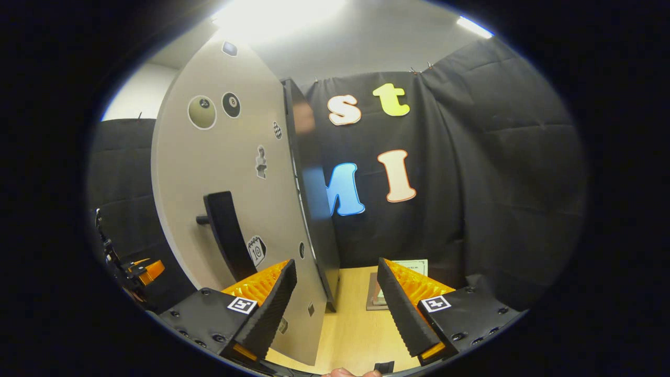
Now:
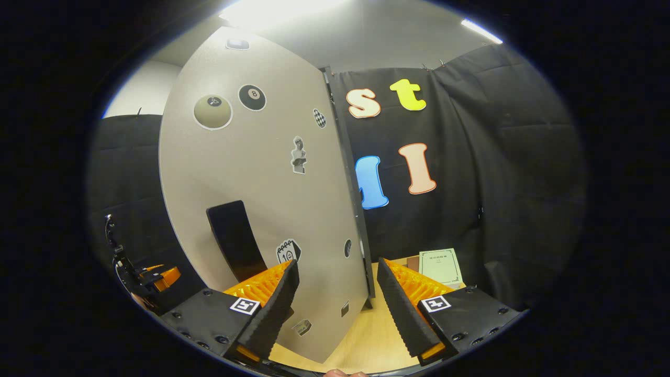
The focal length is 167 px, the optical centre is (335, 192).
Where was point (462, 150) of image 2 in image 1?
[446, 156]
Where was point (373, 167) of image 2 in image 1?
[350, 174]
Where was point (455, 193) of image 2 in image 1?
[437, 202]
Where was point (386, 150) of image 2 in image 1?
[364, 157]
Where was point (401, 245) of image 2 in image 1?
[375, 253]
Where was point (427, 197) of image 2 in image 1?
[407, 205]
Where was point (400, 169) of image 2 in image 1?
[378, 177]
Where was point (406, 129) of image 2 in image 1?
[387, 135]
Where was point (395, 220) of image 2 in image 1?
[372, 228]
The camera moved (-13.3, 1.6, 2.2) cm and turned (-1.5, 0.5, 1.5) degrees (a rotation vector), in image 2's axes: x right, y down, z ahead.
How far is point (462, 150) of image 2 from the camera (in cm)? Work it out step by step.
In image 1: (446, 156)
Lens distortion: too large to triangulate
Depth ≈ 71.1 cm
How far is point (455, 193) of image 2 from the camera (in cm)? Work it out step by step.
In image 1: (437, 202)
Lens distortion: too large to triangulate
Depth ≈ 76.6 cm
